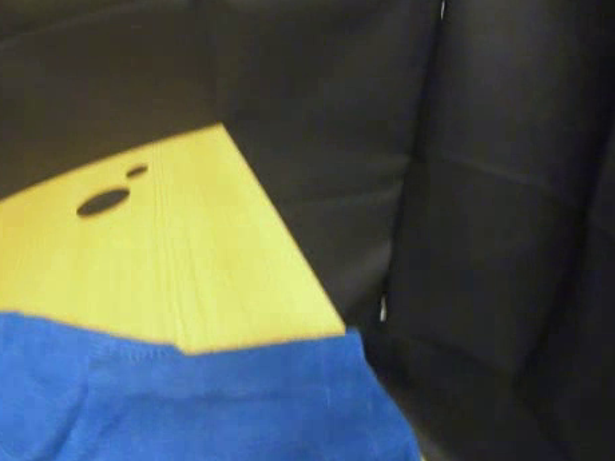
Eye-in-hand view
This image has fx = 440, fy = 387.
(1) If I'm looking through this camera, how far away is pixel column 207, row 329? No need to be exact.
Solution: 19 centimeters
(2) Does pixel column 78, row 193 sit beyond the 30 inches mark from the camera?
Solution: no
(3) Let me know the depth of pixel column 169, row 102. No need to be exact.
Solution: 48 centimeters
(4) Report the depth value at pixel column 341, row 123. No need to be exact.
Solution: 58 centimeters
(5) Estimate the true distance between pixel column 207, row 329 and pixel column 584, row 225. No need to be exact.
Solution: 46 centimeters
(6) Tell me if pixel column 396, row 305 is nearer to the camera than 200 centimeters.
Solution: yes
